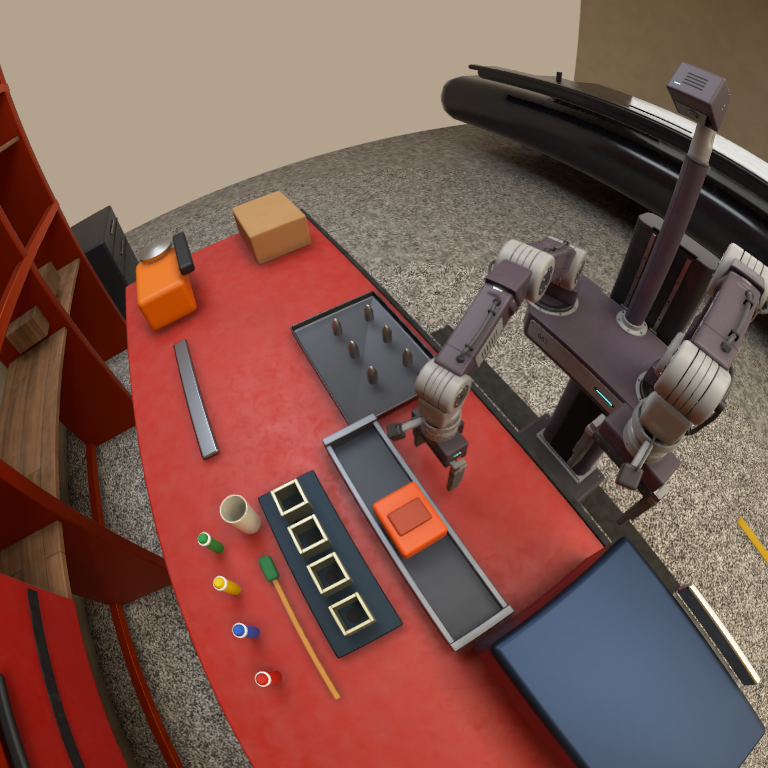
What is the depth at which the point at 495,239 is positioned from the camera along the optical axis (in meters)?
2.855

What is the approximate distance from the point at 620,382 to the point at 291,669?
0.887 metres

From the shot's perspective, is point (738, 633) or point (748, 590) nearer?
point (738, 633)

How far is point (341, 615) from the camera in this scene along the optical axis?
0.638m

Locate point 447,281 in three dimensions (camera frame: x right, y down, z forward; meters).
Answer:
(0.426, -0.688, 2.555)

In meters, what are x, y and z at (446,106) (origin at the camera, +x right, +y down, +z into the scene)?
(0.671, -2.980, 3.458)

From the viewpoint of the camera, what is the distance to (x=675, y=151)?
1895mm

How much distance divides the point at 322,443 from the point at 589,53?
7.220m

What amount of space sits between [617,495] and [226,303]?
1846 mm

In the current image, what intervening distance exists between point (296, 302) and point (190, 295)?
36.8 centimetres

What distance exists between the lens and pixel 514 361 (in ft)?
6.895

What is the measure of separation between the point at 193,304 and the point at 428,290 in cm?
164.3

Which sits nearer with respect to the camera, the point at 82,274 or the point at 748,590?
the point at 748,590

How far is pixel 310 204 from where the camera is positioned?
342.2 centimetres

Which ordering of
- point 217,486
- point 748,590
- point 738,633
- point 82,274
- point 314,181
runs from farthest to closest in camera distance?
point 314,181 > point 82,274 > point 748,590 > point 738,633 > point 217,486

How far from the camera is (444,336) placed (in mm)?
2239

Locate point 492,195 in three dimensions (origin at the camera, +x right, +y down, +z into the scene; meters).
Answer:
(1.029, -1.788, 3.341)

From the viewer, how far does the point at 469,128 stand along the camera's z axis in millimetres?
4785

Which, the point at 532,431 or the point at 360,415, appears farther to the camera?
the point at 532,431

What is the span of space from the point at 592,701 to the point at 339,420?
778 mm

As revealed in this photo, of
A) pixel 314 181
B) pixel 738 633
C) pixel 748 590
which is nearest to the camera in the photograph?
pixel 738 633

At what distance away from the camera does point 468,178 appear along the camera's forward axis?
3.601m

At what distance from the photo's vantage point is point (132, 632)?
1295 millimetres
